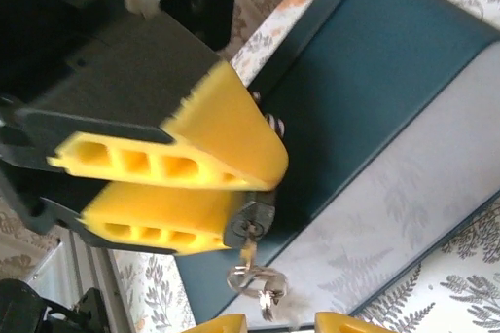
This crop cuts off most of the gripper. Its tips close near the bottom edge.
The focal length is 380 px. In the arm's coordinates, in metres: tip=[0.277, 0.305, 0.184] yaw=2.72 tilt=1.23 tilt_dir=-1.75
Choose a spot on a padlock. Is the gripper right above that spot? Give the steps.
Padlock: pixel (255, 218)
Going straight down, the gripper lands: below the picture
Gap right in the picture: about -0.010 m
Gap up in the picture: about 0.040 m
Picture right, in the arm's axes = (cos(yaw), sin(yaw)) = (cos(2.72), sin(2.72)) = (-0.912, 0.409)
Picture up, in the arm's axes = (-sin(yaw), cos(yaw)) = (-0.409, -0.912)
Move = gap right * picture right + gap up * picture up = -0.010 * (-0.912, 0.409) + 0.040 * (-0.409, -0.912) = (-0.007, -0.041) m
Goal = tip + move = (0.277, 0.305) + (-0.007, -0.041) = (0.270, 0.264) m
Distance to move = sqrt((-0.007)^2 + (-0.041)^2) = 0.042 m
Lined up (within 0.02 m)? 0.042 >= 0.02, so no
